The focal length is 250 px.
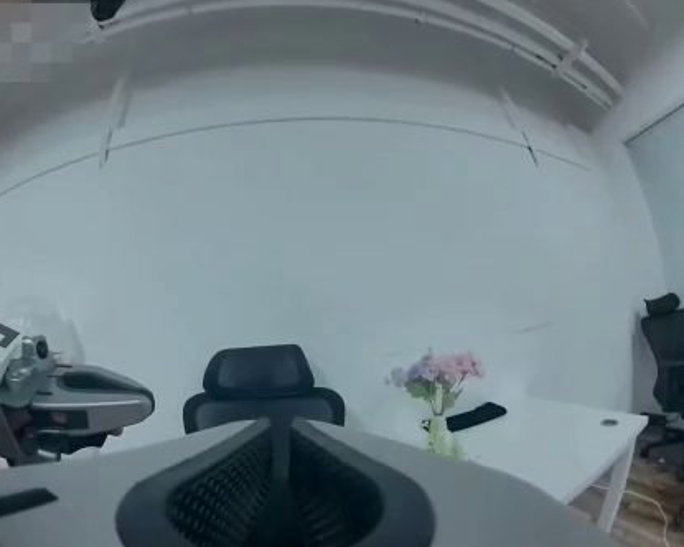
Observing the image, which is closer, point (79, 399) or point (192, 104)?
point (79, 399)

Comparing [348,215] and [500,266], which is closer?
[348,215]

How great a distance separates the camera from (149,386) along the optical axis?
679 mm

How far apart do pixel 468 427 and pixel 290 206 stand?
1.102 meters

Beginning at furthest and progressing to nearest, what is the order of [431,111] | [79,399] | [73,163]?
[431,111]
[73,163]
[79,399]

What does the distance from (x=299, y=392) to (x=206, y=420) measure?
0.319 metres

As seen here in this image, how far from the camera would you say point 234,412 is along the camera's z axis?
65.8cm

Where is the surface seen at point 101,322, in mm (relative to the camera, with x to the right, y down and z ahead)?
(-930, 172, 679)

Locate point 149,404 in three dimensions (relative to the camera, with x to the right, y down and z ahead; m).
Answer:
(-0.165, 0.114, 0.157)

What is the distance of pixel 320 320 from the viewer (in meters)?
0.891

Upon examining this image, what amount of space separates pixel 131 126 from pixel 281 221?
38.18 inches

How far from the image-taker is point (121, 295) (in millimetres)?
724

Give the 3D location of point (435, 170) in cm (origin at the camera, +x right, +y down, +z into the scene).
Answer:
(46.0, -49.3, 118.0)

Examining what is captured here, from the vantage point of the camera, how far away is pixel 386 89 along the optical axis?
1265 millimetres

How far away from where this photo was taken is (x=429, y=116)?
127.8 cm

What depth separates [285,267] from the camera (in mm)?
904

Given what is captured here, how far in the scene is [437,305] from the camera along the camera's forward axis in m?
1.018

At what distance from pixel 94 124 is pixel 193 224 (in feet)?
3.168

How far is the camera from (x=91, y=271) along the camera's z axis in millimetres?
708

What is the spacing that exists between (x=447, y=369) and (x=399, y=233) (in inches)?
22.57

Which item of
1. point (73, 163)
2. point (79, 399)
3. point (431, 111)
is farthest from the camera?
point (431, 111)

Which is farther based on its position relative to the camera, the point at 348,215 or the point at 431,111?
the point at 431,111

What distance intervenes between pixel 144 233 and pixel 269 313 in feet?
2.023
